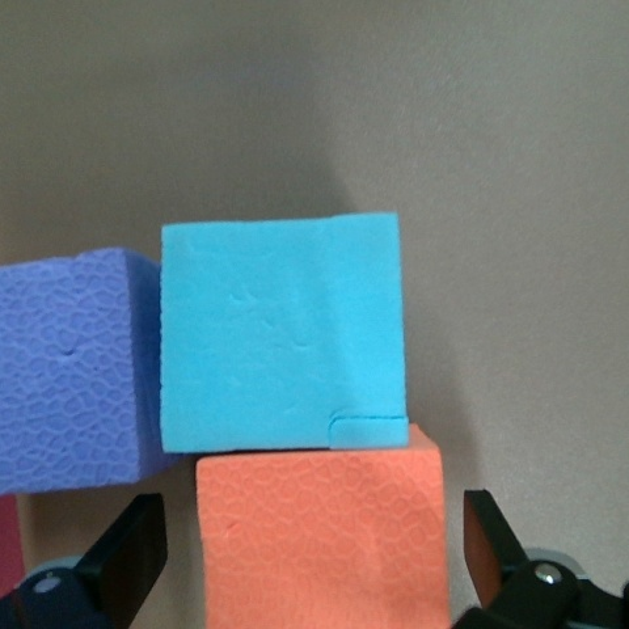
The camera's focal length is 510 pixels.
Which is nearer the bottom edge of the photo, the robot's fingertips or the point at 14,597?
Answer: The point at 14,597
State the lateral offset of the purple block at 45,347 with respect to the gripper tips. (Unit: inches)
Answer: Left 2.6in
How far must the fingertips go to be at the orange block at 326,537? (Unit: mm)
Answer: 47mm
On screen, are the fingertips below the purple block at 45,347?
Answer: Yes
